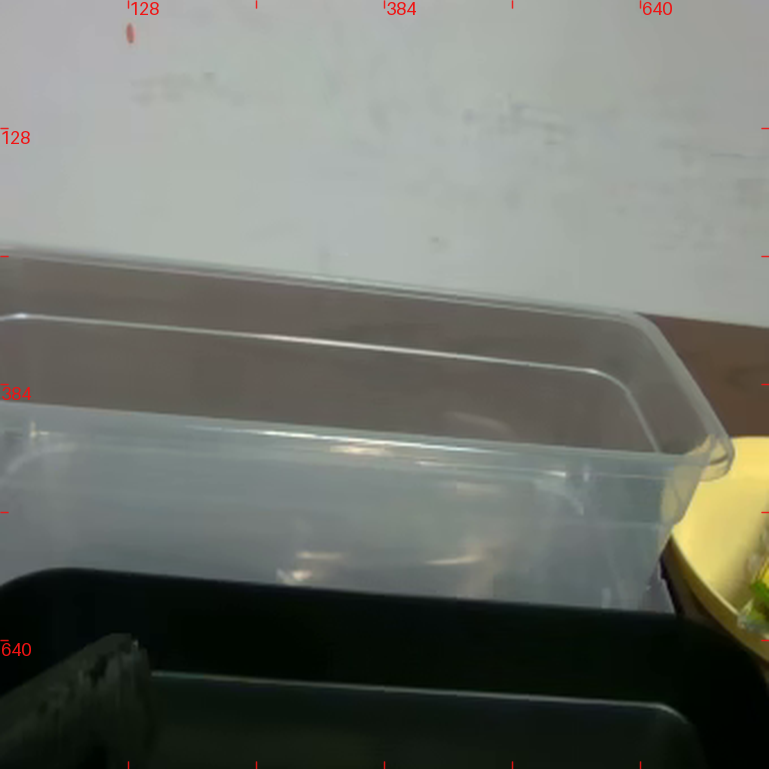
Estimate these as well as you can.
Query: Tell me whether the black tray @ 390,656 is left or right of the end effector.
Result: left
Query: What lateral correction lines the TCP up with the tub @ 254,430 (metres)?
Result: left: 0.066 metres
